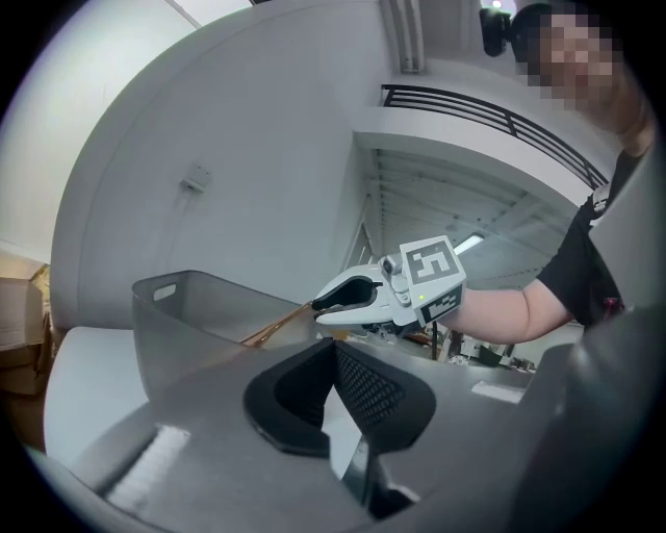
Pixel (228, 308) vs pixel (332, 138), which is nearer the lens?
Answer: Between pixel (228, 308) and pixel (332, 138), the one closer to the camera is pixel (228, 308).
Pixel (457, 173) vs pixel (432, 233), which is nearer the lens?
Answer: Between pixel (457, 173) and pixel (432, 233), the one closer to the camera is pixel (457, 173).
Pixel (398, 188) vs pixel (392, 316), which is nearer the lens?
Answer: Between pixel (398, 188) and pixel (392, 316), the one closer to the camera is pixel (392, 316).
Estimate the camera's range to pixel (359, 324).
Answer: The camera sees pixel (359, 324) at a depth of 18.8 centimeters.
